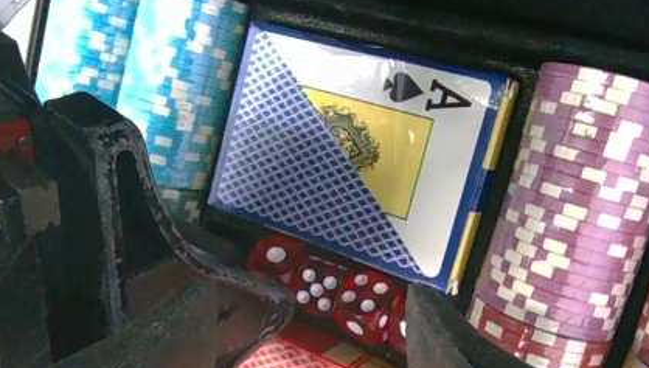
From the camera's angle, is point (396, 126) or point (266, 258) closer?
point (396, 126)

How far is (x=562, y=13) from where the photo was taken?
177 millimetres

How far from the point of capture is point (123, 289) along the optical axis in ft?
0.469

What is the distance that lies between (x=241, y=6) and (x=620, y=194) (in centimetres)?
13.7

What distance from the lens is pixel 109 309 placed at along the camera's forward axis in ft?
0.464

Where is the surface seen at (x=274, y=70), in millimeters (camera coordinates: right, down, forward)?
(-17, -37, 225)

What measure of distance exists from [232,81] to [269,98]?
22mm

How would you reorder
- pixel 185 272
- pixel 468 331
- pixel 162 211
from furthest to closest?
pixel 185 272 > pixel 162 211 > pixel 468 331

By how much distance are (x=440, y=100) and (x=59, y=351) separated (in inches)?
4.81

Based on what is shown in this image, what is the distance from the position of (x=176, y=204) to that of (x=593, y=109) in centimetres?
14.2

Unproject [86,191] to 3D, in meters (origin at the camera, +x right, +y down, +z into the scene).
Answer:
(-0.046, 0.002, 0.130)

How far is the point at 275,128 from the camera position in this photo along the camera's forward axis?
22.5 cm

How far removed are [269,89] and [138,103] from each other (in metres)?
0.046

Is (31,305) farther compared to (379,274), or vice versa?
(379,274)

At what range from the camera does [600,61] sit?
0.564ft

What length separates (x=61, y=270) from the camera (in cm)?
13.8

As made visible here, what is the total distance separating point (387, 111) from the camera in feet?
0.678

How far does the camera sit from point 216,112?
0.239 metres

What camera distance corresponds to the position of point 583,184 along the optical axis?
0.549 feet

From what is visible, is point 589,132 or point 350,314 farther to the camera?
point 350,314

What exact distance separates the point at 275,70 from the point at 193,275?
8.5cm

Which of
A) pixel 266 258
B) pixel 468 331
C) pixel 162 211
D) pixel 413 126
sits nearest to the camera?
pixel 468 331

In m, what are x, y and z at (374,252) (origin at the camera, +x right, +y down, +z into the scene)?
(0.016, 0.021, 0.209)
